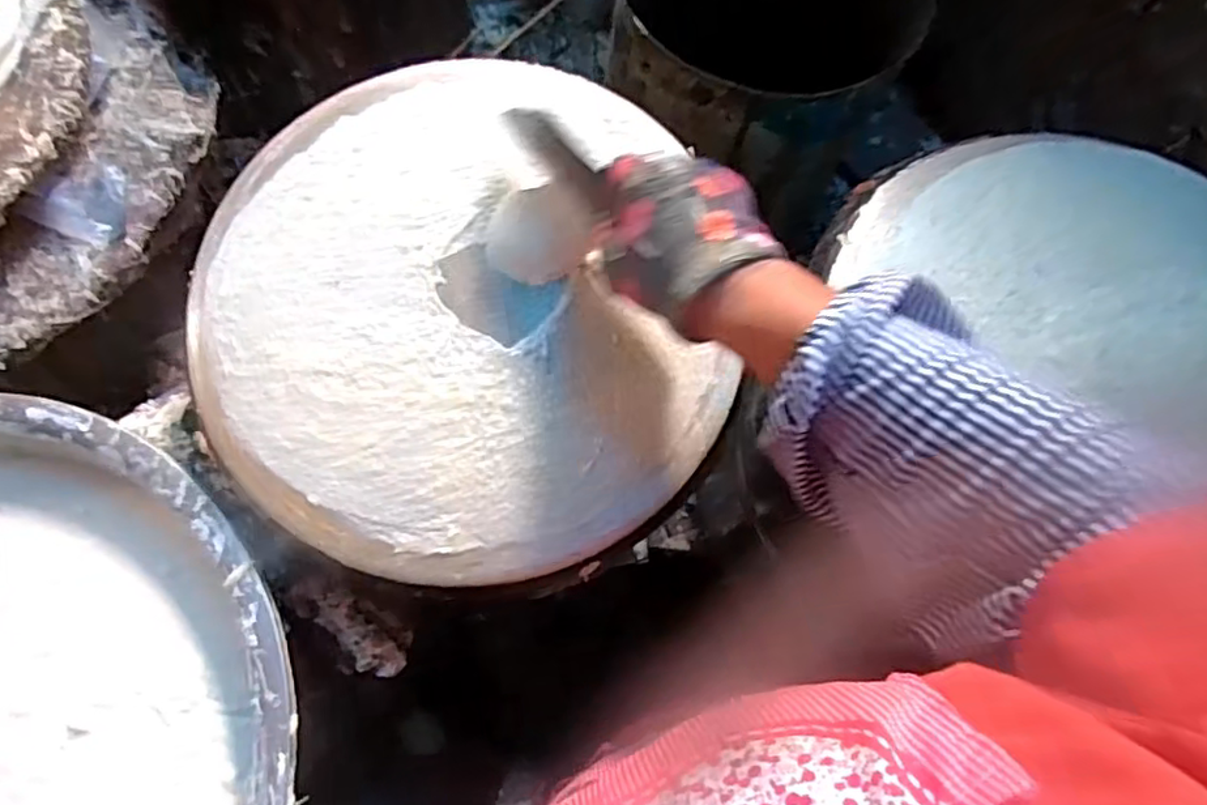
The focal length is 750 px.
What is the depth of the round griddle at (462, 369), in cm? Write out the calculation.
Edges: (188, 365), (740, 369)
Real size ~ 37.6 cm
Apparent size = sqrt((740 - 188)**2 + (369 - 365)**2) = 552 px
Depth = focal length * real size / apparent size = 750 * 37.6 / 552 = 51.1 cm
